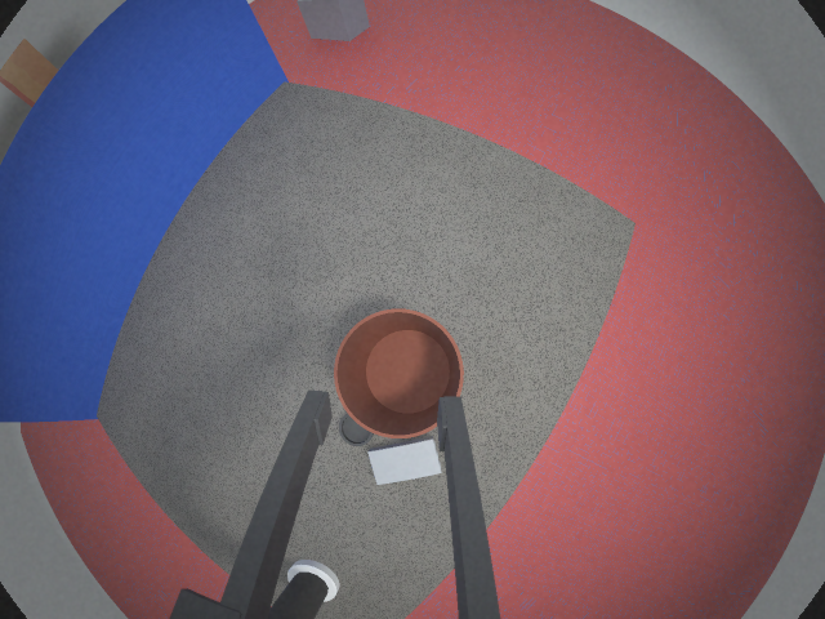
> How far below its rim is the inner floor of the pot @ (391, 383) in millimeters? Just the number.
109
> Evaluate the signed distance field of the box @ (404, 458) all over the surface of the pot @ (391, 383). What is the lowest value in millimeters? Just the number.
32
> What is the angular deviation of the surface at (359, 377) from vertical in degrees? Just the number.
6
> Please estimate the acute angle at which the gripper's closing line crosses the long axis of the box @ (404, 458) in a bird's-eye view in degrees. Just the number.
15
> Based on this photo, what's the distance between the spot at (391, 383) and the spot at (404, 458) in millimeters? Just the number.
106
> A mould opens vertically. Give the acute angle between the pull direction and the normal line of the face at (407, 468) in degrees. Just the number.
0
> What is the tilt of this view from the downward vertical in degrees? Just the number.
11
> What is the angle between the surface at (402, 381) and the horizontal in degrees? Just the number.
0
